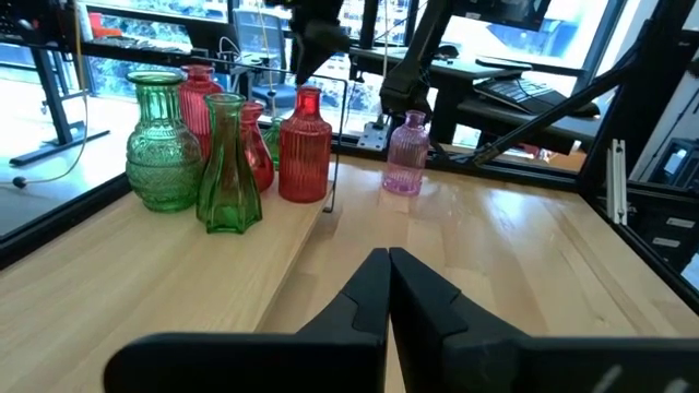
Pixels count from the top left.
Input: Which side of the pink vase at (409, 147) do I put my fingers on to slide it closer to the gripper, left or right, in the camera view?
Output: right
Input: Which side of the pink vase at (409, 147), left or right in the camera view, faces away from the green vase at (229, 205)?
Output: right
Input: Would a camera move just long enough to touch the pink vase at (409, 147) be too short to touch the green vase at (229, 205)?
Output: no
